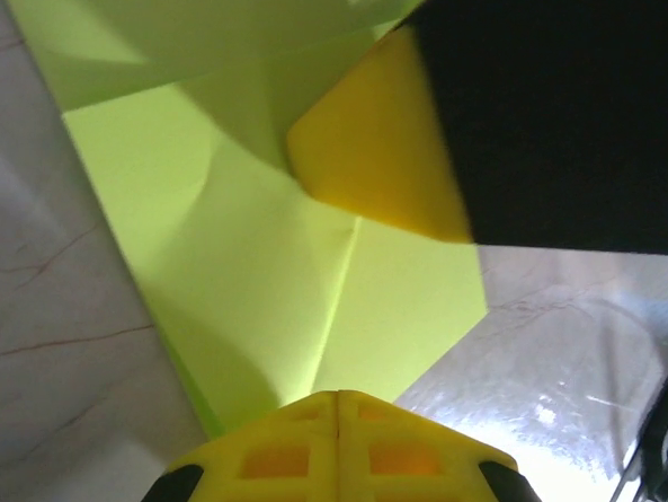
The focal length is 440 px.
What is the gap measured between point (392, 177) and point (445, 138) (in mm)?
12

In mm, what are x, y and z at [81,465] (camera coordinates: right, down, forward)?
(-42, 36, 74)

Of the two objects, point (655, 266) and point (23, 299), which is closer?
point (23, 299)

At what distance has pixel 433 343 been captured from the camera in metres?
0.132

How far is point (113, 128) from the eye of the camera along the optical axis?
0.072m

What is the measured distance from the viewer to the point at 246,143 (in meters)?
0.088

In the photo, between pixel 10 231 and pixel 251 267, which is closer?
pixel 10 231

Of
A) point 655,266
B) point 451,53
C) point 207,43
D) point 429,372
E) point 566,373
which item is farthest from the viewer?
point 655,266

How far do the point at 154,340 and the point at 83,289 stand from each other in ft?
0.050

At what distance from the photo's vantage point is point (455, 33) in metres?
0.059

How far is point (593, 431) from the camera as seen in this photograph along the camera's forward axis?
0.726 feet

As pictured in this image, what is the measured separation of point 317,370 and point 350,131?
57mm

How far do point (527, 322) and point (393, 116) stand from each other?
12.9 centimetres

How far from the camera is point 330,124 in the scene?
79 mm

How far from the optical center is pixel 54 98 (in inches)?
2.63

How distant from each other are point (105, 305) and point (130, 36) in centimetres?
4.5

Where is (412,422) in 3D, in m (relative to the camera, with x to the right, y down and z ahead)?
(0.014, 0.029, 0.076)

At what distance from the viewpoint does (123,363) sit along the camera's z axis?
76 mm

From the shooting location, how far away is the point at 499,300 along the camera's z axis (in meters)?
0.154

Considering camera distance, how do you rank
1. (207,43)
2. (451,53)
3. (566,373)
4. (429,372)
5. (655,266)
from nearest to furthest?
(451,53)
(207,43)
(429,372)
(566,373)
(655,266)

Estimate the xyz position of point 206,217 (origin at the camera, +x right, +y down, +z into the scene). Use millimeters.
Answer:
(-24, -6, 84)

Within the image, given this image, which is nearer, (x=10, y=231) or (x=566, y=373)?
(x=10, y=231)
